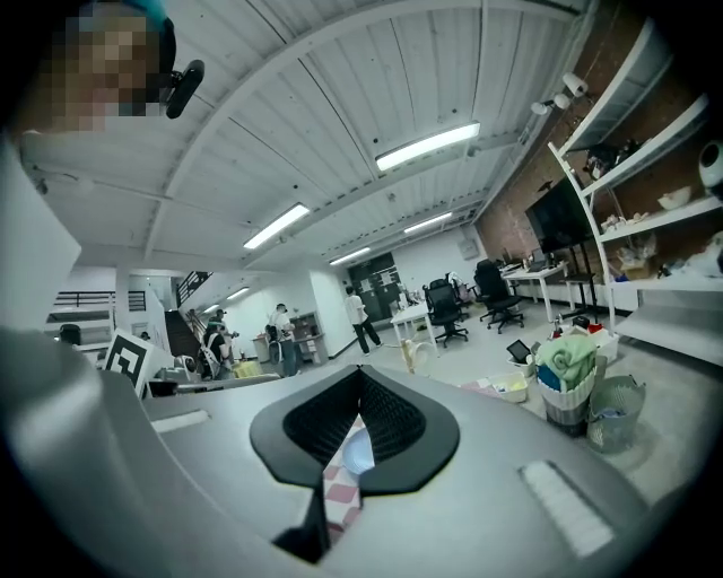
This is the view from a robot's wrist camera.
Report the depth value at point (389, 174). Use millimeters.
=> Point (389, 174) appears at a camera distance of 2311 millimeters.
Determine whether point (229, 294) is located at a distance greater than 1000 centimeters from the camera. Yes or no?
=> No
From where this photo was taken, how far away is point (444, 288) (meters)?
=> The z-distance from the camera to point (444, 288) is 3.166 meters.
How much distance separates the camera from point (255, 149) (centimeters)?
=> Point (255, 149) is at a depth of 130.5 centimeters.
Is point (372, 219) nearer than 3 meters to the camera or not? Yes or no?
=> No
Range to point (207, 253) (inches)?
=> The z-distance from the camera to point (207, 253) is 102.9 inches.
